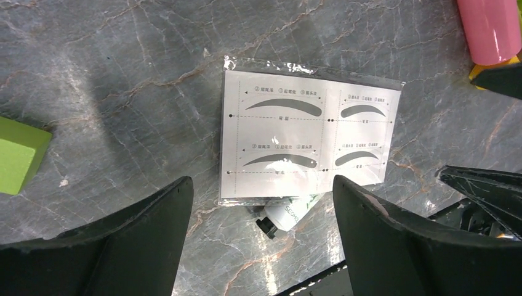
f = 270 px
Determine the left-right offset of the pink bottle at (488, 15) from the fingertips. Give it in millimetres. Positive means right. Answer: +172
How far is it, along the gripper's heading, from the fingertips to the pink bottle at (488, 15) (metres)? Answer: 0.123
